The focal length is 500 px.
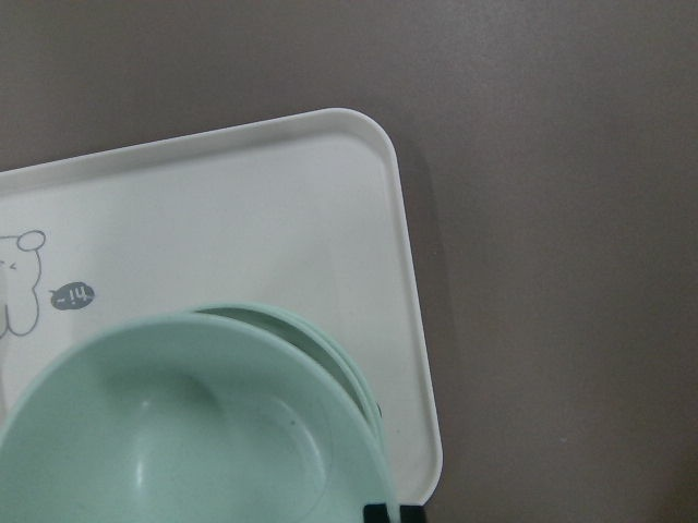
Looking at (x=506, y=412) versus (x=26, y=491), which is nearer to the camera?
(x=26, y=491)

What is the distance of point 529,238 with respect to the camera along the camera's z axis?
0.269m

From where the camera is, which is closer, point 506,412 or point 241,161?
point 506,412

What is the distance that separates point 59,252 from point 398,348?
0.211 metres

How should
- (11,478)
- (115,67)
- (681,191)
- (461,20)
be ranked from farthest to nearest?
(115,67), (461,20), (681,191), (11,478)

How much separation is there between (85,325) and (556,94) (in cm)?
29.8

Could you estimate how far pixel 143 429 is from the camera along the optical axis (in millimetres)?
212

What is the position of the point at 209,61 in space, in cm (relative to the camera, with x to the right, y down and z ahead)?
(-8.4, -11.8, 30.1)

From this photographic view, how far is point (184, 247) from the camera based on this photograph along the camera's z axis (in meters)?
0.293

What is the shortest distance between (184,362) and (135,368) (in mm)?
20

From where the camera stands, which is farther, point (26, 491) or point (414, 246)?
point (414, 246)

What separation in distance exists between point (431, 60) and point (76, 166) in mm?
216

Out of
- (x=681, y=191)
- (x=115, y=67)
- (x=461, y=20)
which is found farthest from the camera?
(x=115, y=67)

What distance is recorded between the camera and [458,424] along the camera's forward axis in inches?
10.51

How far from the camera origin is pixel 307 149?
287 millimetres

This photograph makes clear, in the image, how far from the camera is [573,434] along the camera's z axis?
25.9 centimetres

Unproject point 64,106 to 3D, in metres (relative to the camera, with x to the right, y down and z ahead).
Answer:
(-0.177, -0.095, 0.311)

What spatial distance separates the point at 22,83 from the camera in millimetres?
317

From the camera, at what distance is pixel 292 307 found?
11.09 inches

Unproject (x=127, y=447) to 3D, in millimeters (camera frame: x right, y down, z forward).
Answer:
(-92, 78, 208)

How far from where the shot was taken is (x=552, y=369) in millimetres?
263

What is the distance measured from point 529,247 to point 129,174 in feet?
0.768

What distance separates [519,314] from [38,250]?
28.4cm
